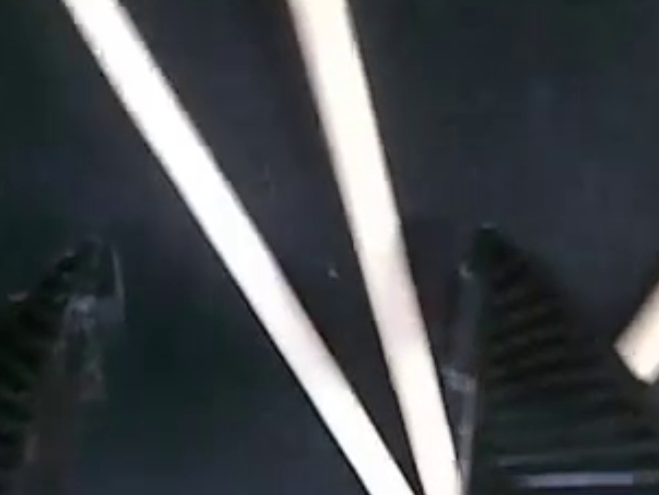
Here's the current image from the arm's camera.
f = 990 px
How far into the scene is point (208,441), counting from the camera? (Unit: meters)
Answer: Seen from the camera, point (208,441) lies at a depth of 0.166 m.
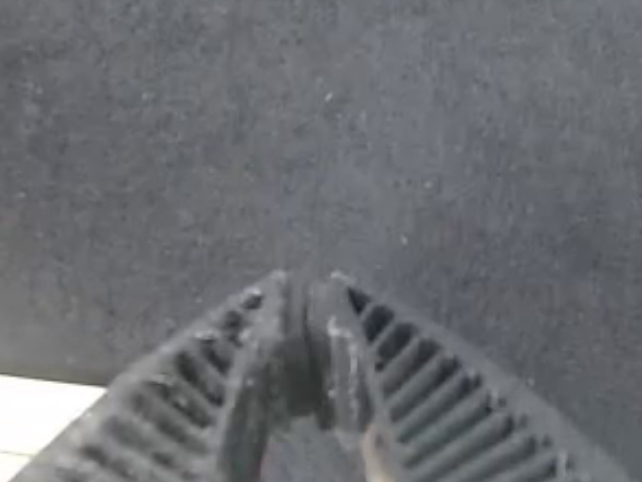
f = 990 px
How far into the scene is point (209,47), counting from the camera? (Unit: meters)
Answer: Seen from the camera, point (209,47) lies at a depth of 0.171 m.
